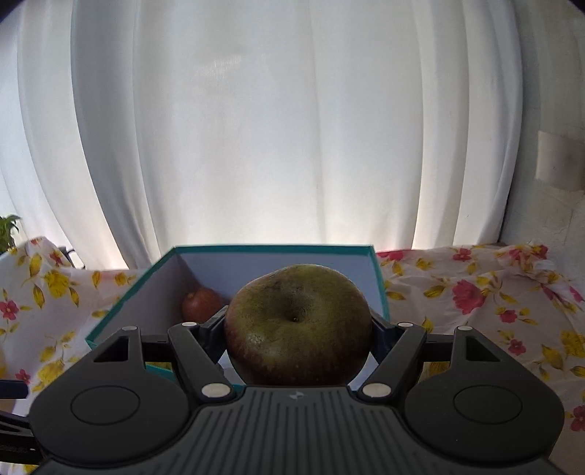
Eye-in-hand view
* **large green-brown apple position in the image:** (298, 325)
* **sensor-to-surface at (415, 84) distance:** 34.4 cm.
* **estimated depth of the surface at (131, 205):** 44.4 cm.
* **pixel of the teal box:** (126, 299)
